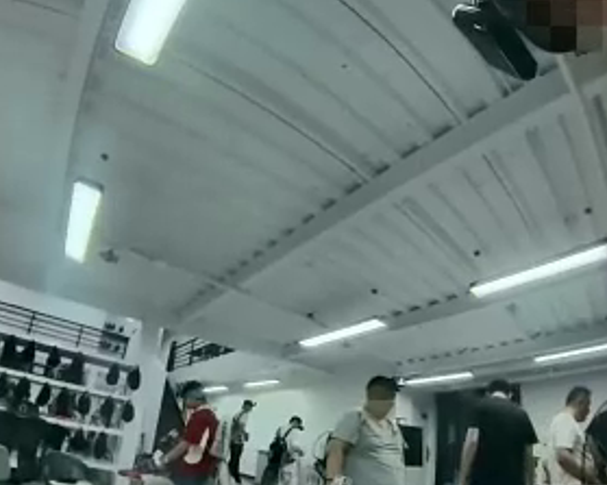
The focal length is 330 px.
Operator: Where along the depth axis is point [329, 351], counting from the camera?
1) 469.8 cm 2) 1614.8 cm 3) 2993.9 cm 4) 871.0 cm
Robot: 1
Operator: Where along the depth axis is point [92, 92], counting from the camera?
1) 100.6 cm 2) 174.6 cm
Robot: 2
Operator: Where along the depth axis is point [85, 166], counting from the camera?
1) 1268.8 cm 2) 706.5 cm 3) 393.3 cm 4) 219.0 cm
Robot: 4
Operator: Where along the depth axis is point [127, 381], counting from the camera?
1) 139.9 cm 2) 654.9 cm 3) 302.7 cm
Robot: 3
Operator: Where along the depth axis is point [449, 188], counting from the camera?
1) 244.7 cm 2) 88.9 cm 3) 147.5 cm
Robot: 1
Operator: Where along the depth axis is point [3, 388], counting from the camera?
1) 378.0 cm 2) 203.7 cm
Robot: 2
